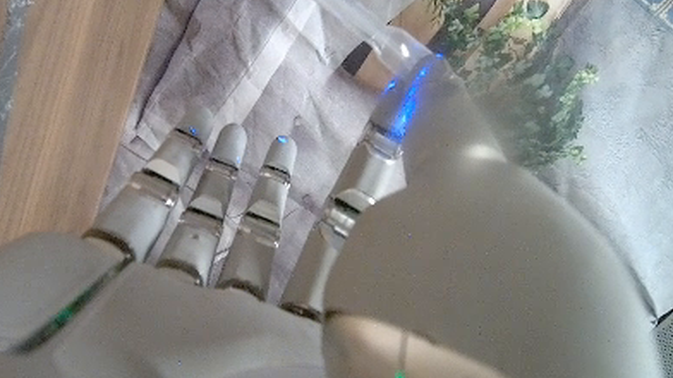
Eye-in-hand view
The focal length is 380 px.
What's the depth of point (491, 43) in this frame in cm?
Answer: 47
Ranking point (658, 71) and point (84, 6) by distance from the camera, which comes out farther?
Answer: point (658, 71)
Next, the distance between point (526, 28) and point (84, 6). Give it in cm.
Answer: 44
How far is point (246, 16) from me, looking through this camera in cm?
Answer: 45
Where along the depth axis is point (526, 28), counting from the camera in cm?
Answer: 46
